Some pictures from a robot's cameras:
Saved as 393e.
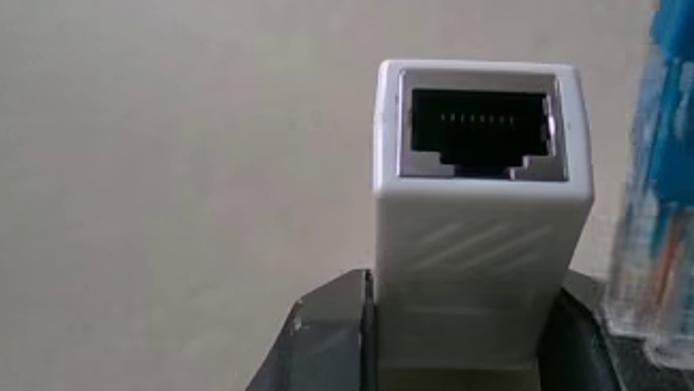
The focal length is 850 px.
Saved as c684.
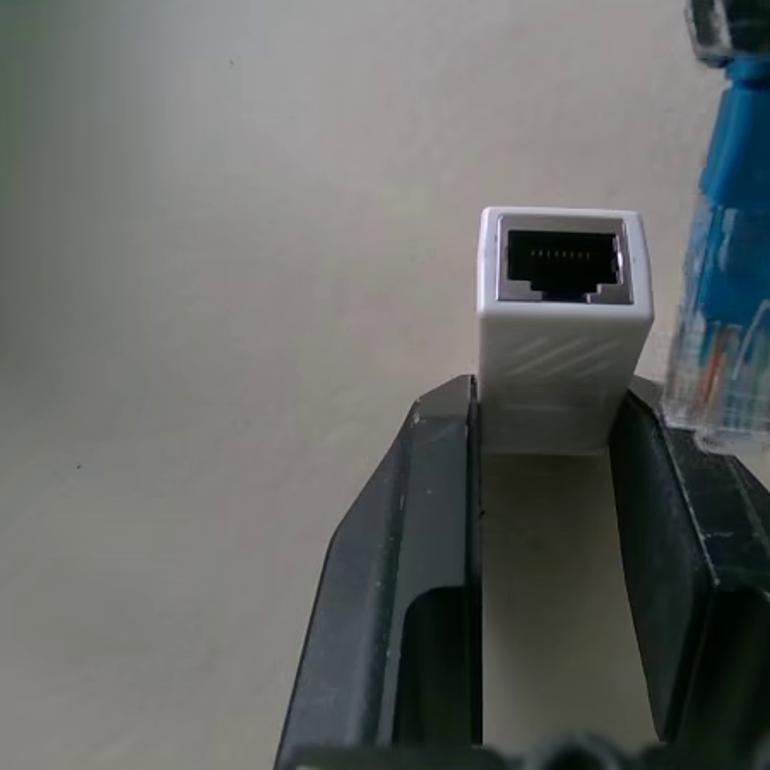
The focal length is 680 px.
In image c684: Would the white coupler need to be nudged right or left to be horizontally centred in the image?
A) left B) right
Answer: A
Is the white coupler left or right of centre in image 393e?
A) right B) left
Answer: A
